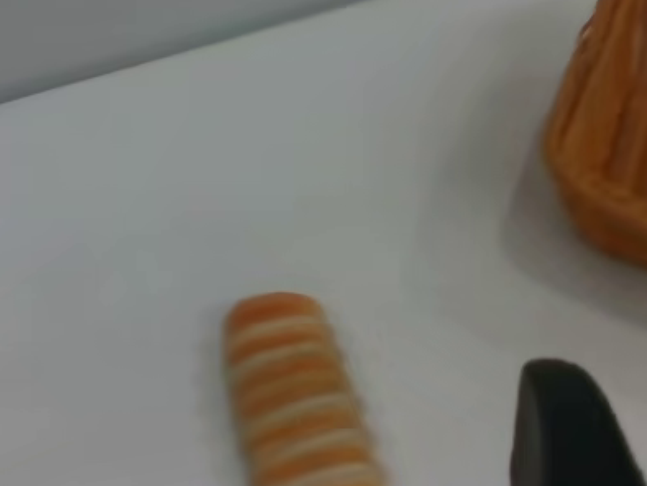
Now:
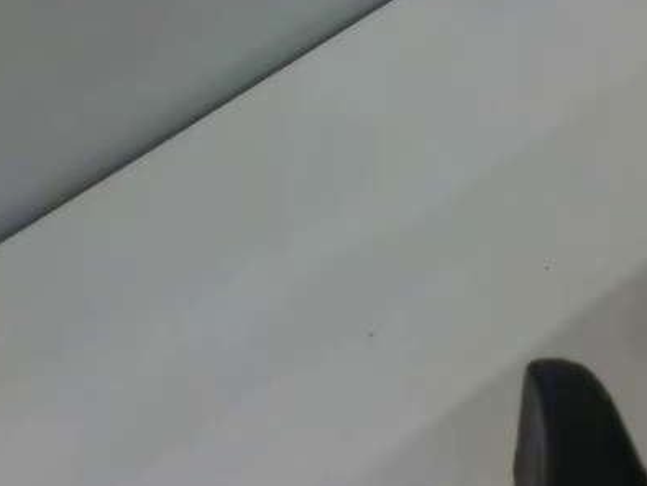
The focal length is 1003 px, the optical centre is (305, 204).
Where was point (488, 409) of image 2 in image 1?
[344, 219]
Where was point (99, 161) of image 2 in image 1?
[144, 54]
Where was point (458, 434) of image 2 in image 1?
[322, 228]
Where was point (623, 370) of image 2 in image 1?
[434, 214]
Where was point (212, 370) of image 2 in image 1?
[181, 169]
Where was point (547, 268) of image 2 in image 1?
[405, 155]
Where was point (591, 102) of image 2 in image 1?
[461, 75]
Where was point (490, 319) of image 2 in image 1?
[361, 174]
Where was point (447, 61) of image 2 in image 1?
[378, 38]
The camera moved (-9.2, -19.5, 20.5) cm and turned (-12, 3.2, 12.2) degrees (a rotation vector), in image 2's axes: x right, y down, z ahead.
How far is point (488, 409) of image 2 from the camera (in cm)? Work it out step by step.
Same point in image 1: (344, 219)
Lens distortion: small
Corrected for the turn = (344, 219) rotated by (12, -3.2, -12.2) degrees = (268, 5)
Shift in y = 5 − 409 = -404 px
Pixels from centre = 5 − 204 = -199 px
Depth = (focal length × move down − pixels from centre × move ahead) ÷ shift = (1003 × (-19.5) − (-199) × 20.5) ÷ (-404) = (-19558.5 − (-4079.5)) ÷ (-404) = -15479 ÷ (-404) = 38.3 cm
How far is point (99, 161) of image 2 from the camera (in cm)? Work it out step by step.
Same point in image 1: (144, 54)
Lens distortion: small
Corrected for the turn = (144, 54) rotated by (12, -3.2, -12.2) degrees = (23, -125)
Shift in y = -125 − 161 = -286 px
Pixels from centre = -125 − 204 = -329 px
Depth = (focal length × move down − pixels from centre × move ahead) ÷ shift = (1003 × (-19.5) − (-329) × 20.5) ÷ (-286) = (-19558.5 − (-6744.5)) ÷ (-286) = -12814 ÷ (-286) = 44.8 cm
